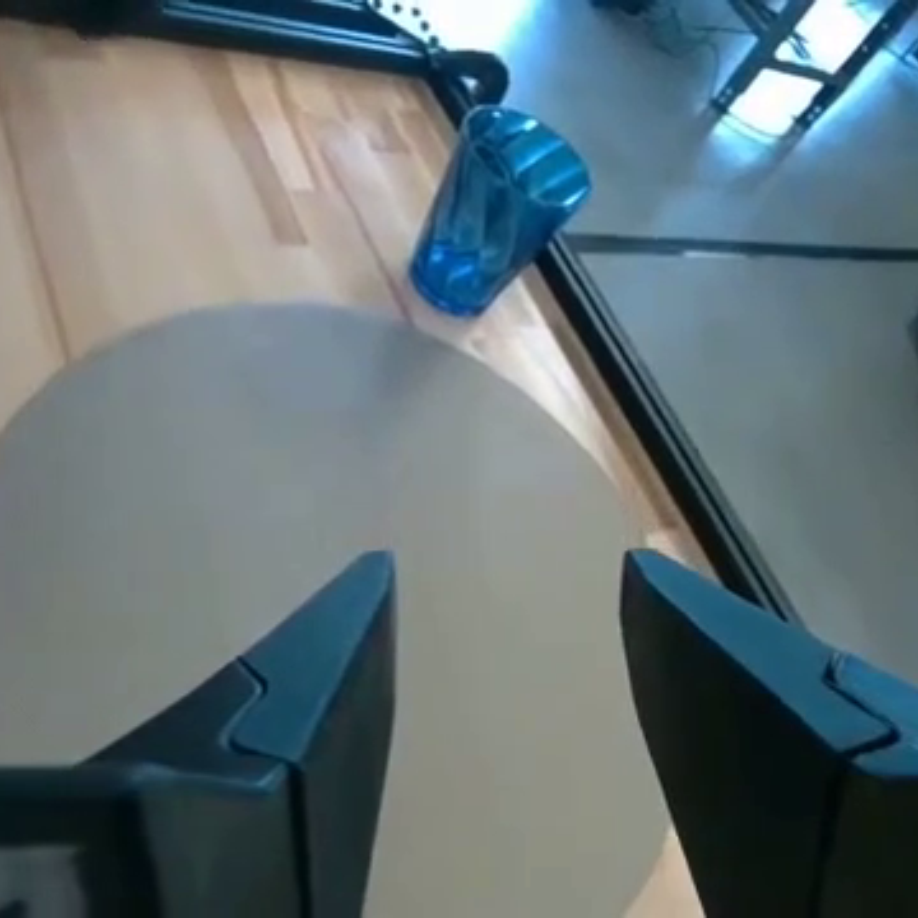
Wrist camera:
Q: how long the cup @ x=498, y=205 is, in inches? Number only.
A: 5.2
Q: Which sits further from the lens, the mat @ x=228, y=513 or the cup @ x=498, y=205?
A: cup
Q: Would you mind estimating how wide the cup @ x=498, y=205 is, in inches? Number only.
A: 3.0
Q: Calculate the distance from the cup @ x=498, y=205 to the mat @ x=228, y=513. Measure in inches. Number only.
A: 9.5
